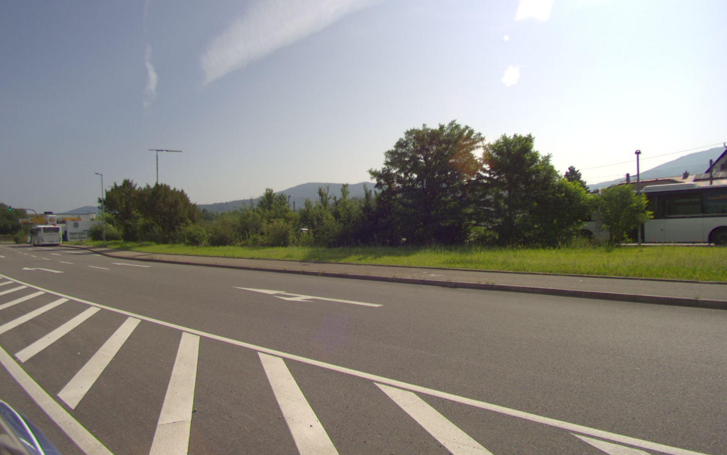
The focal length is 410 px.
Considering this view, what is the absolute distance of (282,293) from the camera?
10.4m

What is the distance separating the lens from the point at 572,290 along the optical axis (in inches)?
365

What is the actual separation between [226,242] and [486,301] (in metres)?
23.9

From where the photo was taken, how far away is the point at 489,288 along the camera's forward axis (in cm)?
1040

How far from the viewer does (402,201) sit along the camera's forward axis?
22432mm

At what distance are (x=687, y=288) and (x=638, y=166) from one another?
12.9m

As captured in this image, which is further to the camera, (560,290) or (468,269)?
(468,269)

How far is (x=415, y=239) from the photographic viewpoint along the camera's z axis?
76.2 ft

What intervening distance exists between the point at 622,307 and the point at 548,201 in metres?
13.2

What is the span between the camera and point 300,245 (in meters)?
26.6

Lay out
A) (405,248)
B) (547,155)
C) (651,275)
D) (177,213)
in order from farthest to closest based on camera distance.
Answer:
(177,213)
(547,155)
(405,248)
(651,275)

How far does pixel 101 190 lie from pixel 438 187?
4015 centimetres

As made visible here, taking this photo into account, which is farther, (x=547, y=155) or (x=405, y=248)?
(x=547, y=155)

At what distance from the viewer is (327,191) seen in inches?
1177

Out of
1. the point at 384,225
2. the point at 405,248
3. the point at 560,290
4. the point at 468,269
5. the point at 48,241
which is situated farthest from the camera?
the point at 48,241

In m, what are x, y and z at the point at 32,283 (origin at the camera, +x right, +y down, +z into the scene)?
(-11.35, 1.87, 13.75)

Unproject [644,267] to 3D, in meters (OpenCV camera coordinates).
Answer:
(7.32, 1.02, 10.80)

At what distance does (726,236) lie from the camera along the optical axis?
19.7 m

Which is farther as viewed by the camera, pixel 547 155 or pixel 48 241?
pixel 48 241

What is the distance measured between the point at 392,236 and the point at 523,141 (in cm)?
873

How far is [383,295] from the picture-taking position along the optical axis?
9.82 metres

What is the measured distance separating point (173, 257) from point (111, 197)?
2858 centimetres

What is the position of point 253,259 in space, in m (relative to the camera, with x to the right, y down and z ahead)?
(-5.47, 1.53, 20.16)
